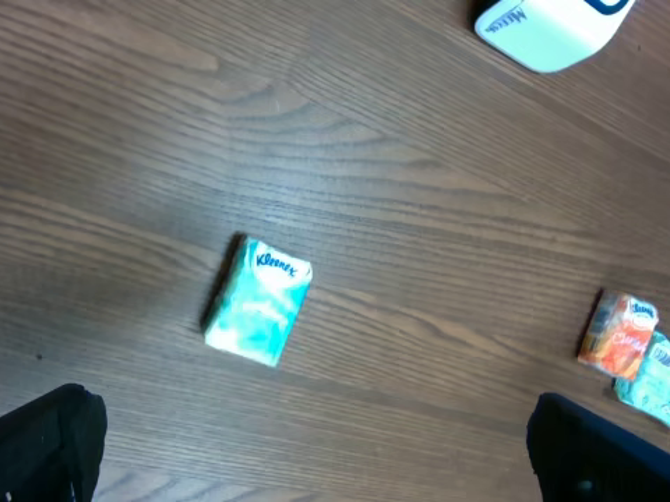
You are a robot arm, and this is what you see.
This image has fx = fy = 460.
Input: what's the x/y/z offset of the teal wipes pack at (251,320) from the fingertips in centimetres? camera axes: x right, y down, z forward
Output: (-3.7, 1.1, 20.0)
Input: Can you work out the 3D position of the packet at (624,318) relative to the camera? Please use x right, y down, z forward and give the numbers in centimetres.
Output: (28.9, 6.3, 41.5)
